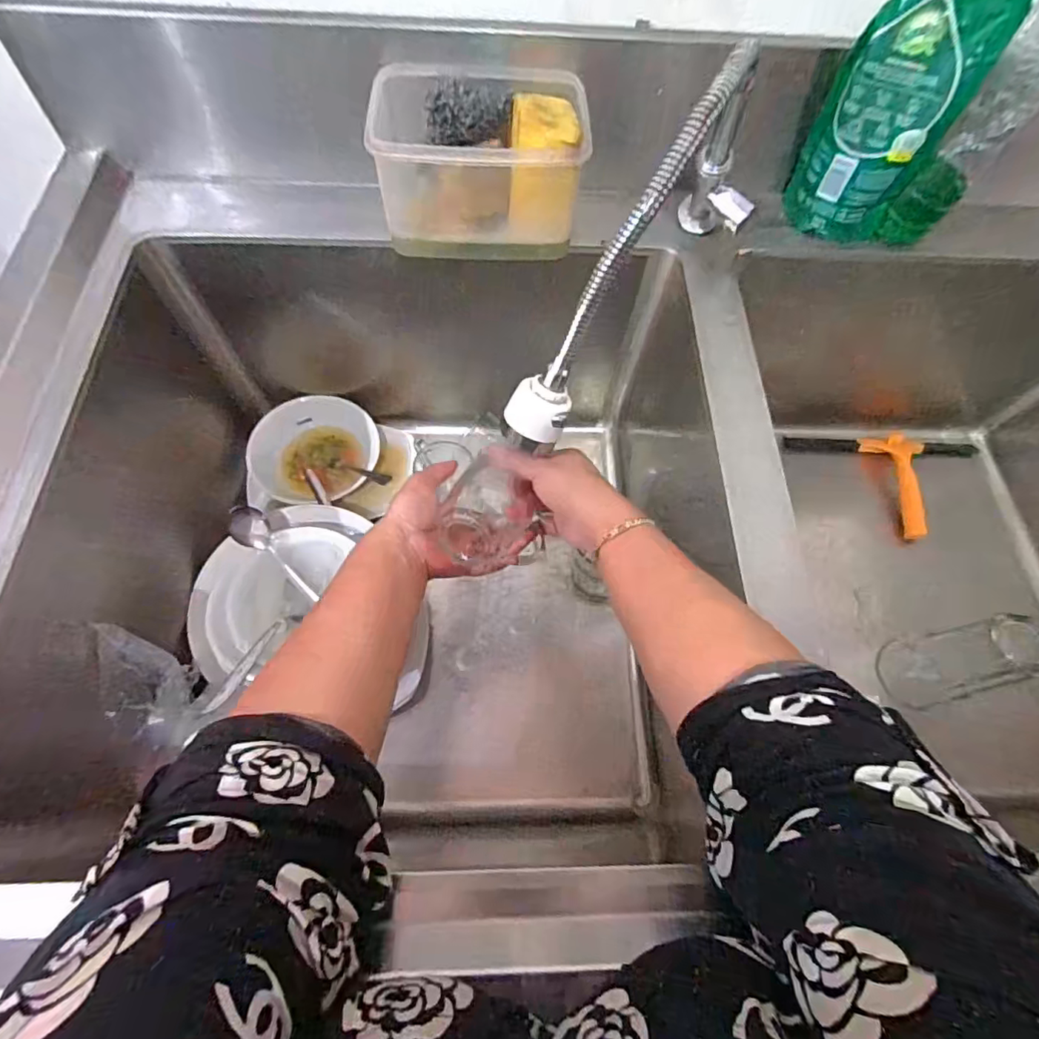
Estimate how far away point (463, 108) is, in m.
0.435
